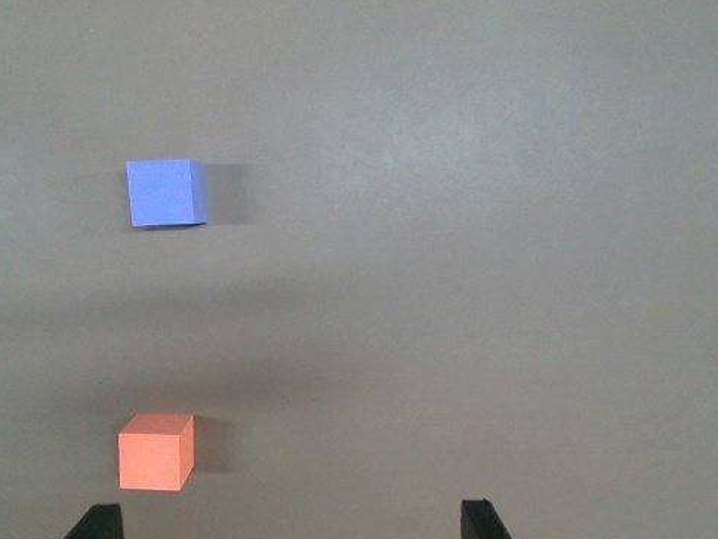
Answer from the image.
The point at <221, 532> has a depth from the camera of 0.626 meters.
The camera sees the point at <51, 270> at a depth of 0.586 meters.
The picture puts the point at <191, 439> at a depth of 0.599 meters.
